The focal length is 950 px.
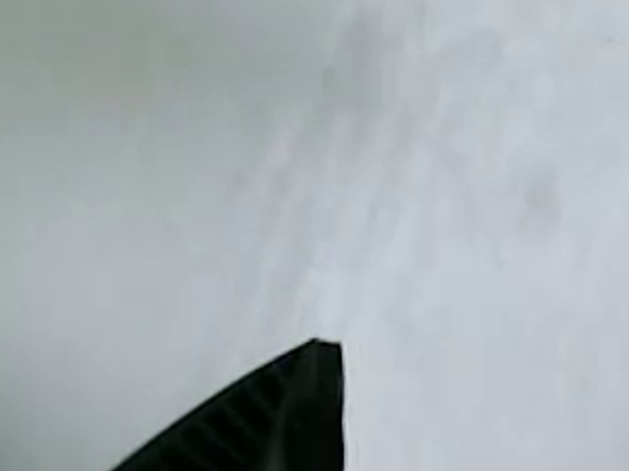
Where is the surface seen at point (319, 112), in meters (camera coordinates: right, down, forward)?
(0.001, -0.026, 0.205)

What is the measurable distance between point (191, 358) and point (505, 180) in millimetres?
78

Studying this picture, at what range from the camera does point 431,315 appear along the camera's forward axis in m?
0.204

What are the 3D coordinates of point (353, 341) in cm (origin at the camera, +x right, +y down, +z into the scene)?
(0.8, 2.3, 20.6)

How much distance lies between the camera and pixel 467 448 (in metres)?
0.205

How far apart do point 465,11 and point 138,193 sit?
0.081m

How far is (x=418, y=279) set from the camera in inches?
8.04

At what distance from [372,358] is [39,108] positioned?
0.090m

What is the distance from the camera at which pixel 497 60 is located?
0.657ft

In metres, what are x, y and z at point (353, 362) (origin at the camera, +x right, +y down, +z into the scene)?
(0.008, 0.028, 0.207)

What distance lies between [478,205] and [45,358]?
0.100 metres

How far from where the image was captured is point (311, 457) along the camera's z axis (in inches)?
4.85

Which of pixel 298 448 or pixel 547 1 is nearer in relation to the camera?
pixel 298 448

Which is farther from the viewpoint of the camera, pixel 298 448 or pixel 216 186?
pixel 216 186

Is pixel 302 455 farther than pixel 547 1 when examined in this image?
No

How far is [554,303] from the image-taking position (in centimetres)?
20.1

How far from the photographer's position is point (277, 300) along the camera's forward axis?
208 millimetres

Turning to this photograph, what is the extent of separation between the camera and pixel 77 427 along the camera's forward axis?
21.4 cm

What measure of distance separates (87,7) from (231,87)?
3.5 centimetres

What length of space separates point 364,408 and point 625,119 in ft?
0.274

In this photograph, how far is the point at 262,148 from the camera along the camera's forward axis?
0.207m
